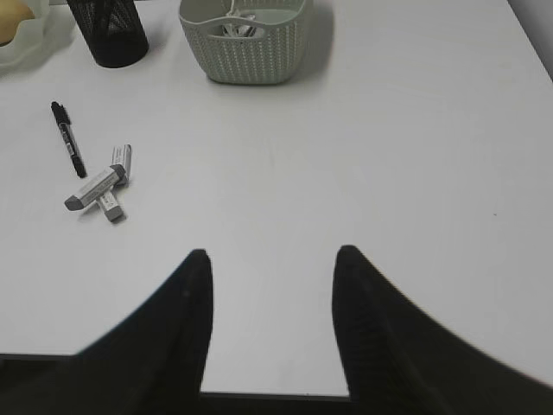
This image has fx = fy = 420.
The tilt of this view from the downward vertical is 36°.
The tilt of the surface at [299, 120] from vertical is 90°.
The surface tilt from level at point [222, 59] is 83°.
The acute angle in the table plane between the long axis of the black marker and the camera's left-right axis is 59°.
